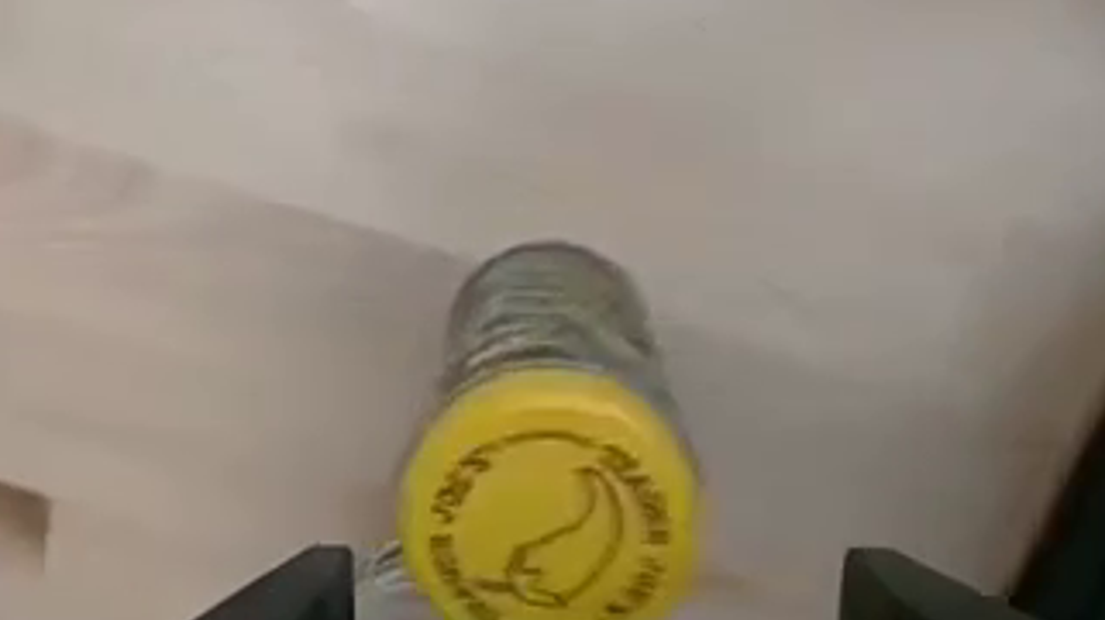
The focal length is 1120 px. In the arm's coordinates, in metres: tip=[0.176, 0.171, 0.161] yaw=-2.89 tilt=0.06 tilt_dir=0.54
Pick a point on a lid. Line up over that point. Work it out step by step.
Lid: at (549, 480)
Where the gripper would land: (577, 212)
Error right in the picture ≈ -0.006 m
Error up in the picture ≈ -0.018 m
Picture right, in the arm's axes = (cos(yaw), sin(yaw)) = (cos(-2.89), sin(-2.89)) = (-0.969, -0.249)
Picture up, in the arm's axes = (-sin(yaw), cos(yaw)) = (0.249, -0.969)
Move = error right × picture right + error up × picture up = -0.006 × (-0.969, -0.249) + (-0.018) × (0.249, -0.969) = (0.001, 0.019) m
New position = tip + move = (0.176, 0.171) + (0.001, 0.019) = (0.177, 0.190) m
Length of the move = √(0.001² + 0.019²) = 0.019 m
Already lined up (within 0.02 m)? 0.019 < 0.02, so yes
